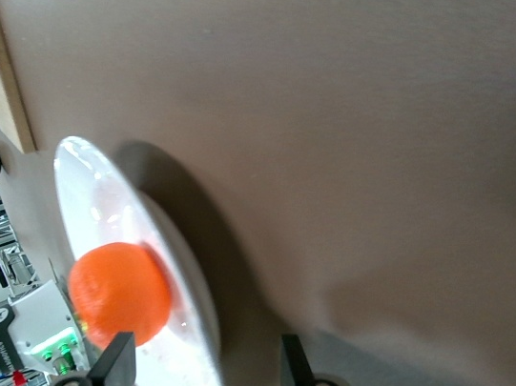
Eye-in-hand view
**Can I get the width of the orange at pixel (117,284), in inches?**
For the orange at pixel (117,284), the width is 2.3in.

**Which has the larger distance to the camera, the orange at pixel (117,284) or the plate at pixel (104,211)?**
Checking the orange at pixel (117,284) against the plate at pixel (104,211), the farther from the camera turns out to be the plate.

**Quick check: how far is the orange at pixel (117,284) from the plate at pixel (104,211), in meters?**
Going straight from the orange at pixel (117,284) to the plate at pixel (104,211) covers 0.069m.

